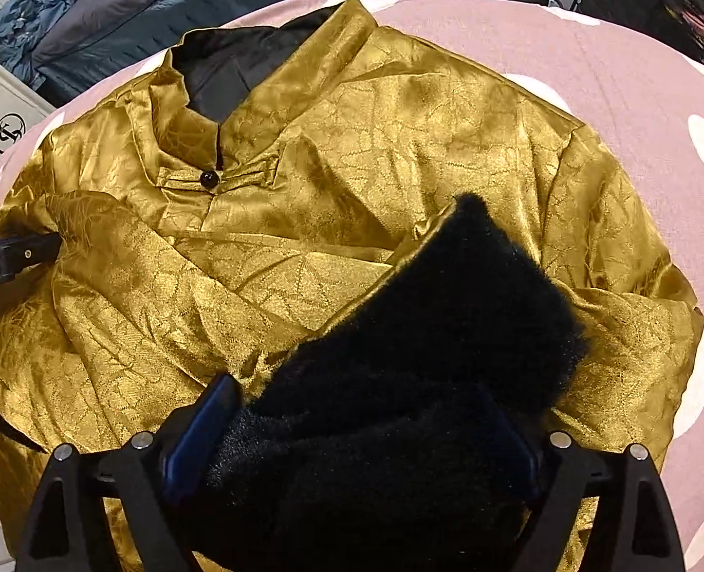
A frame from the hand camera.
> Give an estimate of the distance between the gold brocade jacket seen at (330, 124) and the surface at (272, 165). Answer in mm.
30
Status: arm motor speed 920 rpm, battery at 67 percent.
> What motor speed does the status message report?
The arm motor speed is 920 rpm.
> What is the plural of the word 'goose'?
Geese
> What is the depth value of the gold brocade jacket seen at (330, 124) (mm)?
116
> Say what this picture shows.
A gripper is positioned over a shiny piece of clothing with a stand-up collar, laid out on a spotted cloth.
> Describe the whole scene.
A shiny gold garment with a patterned fabric, a dark lining and a round button at the collar lies on pink cloth with white spots. A fluffy black section covers part of its front, and the two dark fingers of a gripper reach in from the bottom. Some dark blue fabric is visible in the top left corner.
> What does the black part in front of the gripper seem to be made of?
Fluffy fur or faux fur
